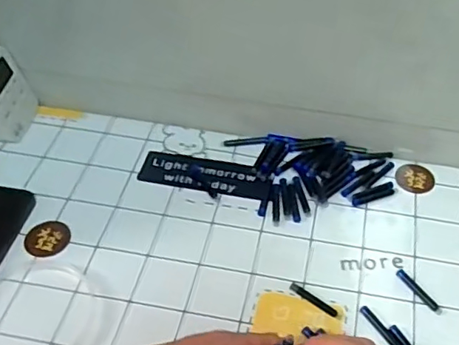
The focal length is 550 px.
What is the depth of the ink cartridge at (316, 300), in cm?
47.3
